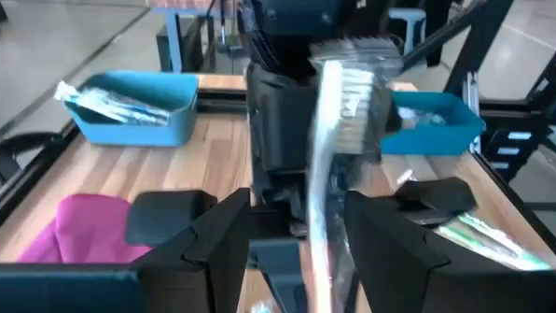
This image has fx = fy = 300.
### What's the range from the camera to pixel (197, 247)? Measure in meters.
Approximately 0.065 meters.

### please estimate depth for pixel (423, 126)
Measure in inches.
Approximately 20.0 inches.

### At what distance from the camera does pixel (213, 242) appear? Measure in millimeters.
Approximately 68 millimeters.

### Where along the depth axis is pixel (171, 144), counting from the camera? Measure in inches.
Approximately 20.4 inches.

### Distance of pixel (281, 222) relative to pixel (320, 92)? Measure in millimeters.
Approximately 70 millimeters.

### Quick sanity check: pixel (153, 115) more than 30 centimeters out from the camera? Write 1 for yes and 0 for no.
1

